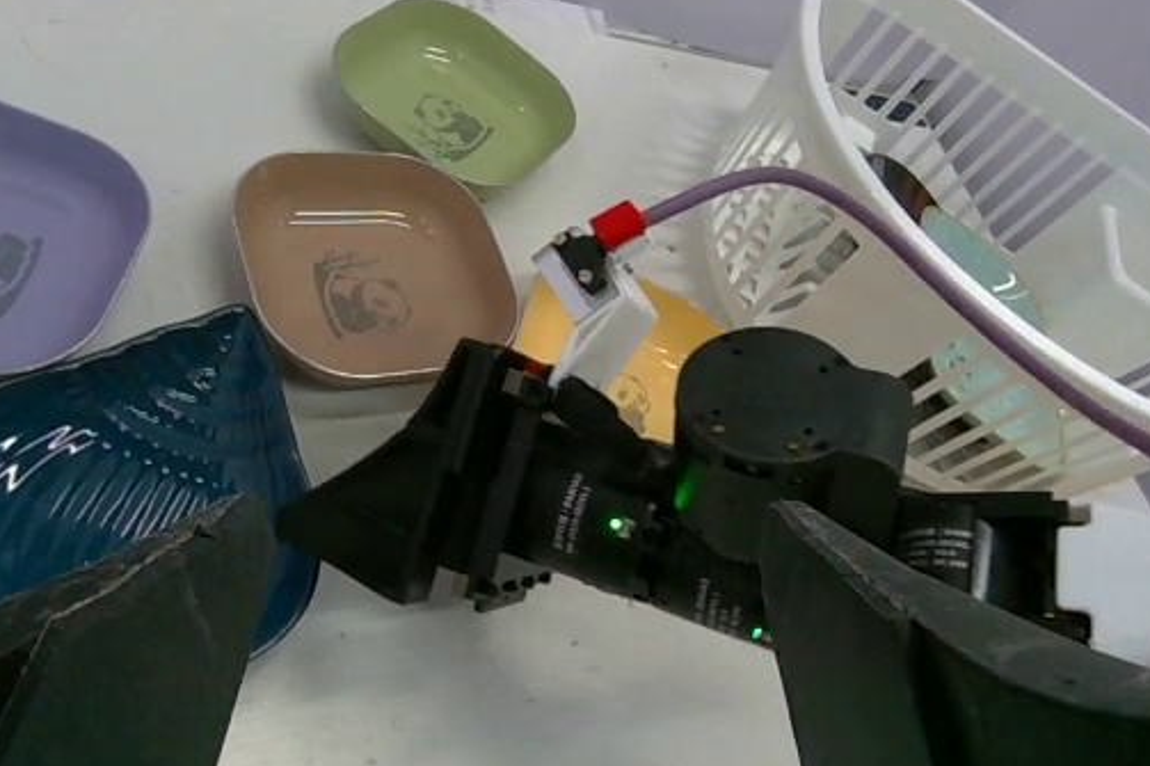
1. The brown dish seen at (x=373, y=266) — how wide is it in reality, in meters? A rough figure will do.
0.14
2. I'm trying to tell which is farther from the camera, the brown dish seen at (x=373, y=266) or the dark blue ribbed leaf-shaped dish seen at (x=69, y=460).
brown dish
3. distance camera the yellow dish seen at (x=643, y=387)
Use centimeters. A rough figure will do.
55
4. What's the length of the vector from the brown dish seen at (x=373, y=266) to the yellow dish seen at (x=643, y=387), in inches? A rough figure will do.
7
